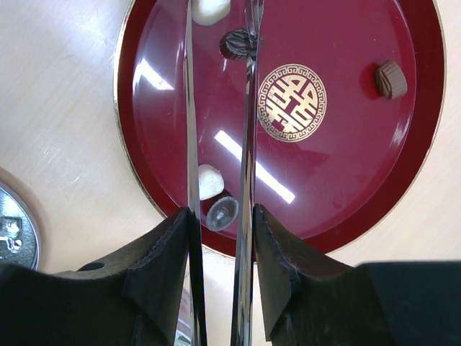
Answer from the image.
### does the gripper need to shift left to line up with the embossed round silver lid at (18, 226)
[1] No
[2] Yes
2

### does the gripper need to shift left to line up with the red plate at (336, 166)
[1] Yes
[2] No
2

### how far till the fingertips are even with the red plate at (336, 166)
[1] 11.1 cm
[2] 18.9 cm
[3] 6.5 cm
1

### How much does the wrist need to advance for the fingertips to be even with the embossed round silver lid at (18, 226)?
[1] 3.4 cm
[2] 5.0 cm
1

